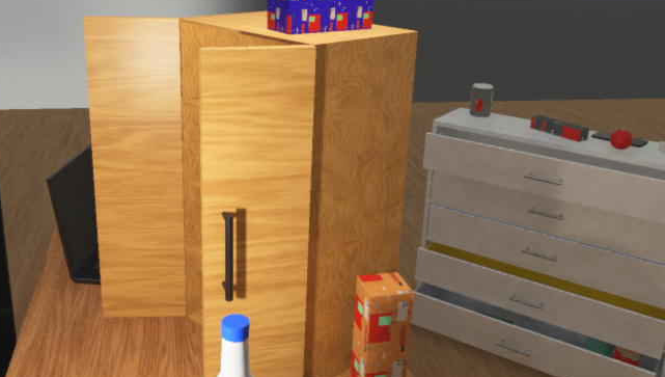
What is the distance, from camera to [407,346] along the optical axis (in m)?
1.10

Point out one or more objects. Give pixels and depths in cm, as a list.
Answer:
- box [382,333]: 107.9 cm

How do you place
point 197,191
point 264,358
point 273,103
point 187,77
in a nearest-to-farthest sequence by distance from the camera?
point 273,103
point 264,358
point 187,77
point 197,191

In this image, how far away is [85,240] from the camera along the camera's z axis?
1489 mm

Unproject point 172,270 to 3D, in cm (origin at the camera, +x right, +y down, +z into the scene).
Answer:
(-29.5, 15.1, 129.3)

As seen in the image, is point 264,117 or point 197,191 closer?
point 264,117

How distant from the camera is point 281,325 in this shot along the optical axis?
1.06m

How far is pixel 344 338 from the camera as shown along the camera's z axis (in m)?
1.18

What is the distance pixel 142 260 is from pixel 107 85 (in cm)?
32.7

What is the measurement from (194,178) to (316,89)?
367 mm

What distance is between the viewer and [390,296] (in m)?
1.06

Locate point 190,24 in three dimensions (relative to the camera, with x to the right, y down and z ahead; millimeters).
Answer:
(-235, -271, 1150)

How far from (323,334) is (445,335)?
4.928ft

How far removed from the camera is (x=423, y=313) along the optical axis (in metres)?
2.57

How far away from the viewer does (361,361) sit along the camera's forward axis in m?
1.11

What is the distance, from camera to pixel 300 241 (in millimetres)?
1020

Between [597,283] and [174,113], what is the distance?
1.65 m
